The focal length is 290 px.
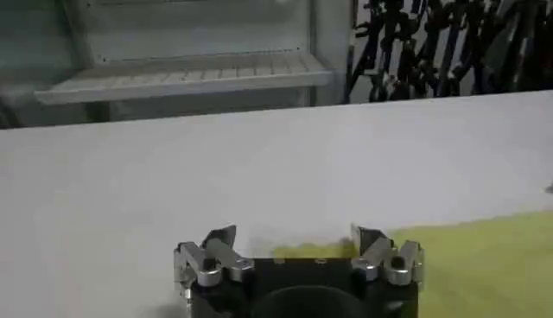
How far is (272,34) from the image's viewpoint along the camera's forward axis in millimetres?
1196

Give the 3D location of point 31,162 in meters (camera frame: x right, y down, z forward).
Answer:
(-0.305, -0.001, 0.351)

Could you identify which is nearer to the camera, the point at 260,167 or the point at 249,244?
the point at 249,244

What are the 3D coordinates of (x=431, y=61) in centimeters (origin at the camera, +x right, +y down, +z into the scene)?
(57.8, -37.8, 106.2)

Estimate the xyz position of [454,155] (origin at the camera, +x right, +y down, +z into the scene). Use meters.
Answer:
(0.207, -0.009, 0.332)

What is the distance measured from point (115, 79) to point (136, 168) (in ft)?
2.527

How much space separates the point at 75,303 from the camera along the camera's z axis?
18.6cm

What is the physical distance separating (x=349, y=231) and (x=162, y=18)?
1190 mm

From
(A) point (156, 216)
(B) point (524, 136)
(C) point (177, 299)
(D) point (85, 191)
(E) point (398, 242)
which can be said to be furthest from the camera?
(B) point (524, 136)

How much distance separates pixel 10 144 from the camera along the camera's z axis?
15.60 inches

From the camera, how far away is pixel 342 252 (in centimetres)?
21.6

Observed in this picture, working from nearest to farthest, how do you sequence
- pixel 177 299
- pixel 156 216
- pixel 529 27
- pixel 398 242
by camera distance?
pixel 177 299, pixel 398 242, pixel 156 216, pixel 529 27

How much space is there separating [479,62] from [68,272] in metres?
1.447

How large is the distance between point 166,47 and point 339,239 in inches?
46.81

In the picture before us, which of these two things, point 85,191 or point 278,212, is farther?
point 85,191

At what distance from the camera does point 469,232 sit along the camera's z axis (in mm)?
227

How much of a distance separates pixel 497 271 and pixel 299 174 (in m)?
0.182

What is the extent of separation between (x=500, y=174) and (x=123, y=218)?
378mm

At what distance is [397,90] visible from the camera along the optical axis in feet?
3.240

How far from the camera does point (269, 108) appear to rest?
128.8 centimetres

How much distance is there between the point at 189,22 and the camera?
113.1 centimetres

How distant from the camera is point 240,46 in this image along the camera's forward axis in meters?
1.201

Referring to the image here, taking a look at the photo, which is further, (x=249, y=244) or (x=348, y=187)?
(x=348, y=187)
